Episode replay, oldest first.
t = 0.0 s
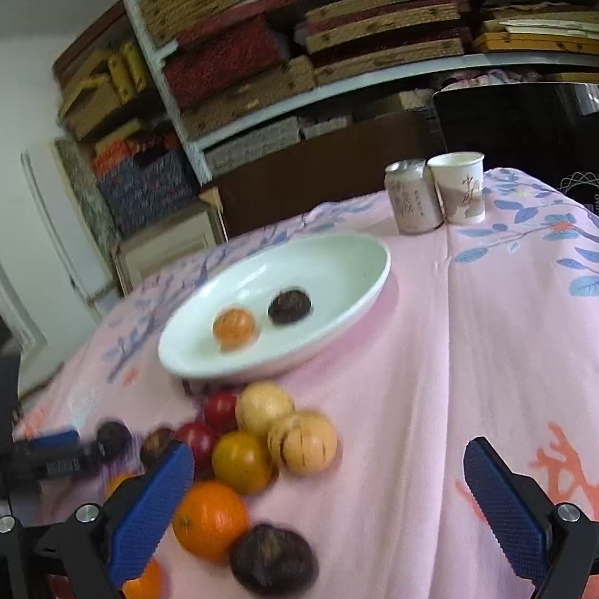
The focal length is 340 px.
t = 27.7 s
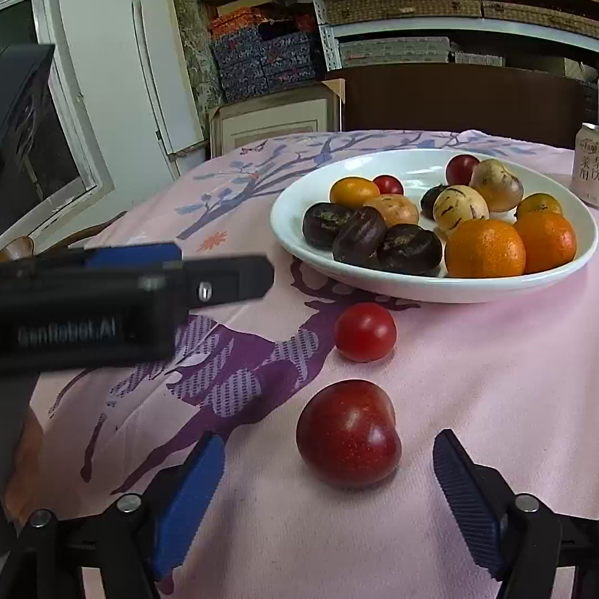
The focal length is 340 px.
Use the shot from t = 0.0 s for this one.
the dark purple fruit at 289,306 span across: 0.043m
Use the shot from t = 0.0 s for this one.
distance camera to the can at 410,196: 0.385m
